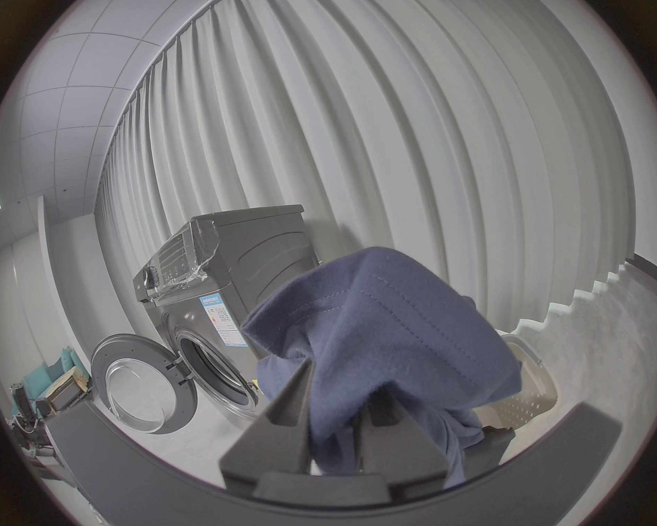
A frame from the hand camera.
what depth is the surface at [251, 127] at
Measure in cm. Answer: Depth: 69.1 cm.
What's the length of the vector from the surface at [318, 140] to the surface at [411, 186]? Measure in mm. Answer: Approximately 410 mm.
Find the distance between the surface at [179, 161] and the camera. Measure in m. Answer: Close to 0.842 m.
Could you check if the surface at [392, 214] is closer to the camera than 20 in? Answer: Nope
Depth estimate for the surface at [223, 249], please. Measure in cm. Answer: It's roughly 28.3 cm from the lens.
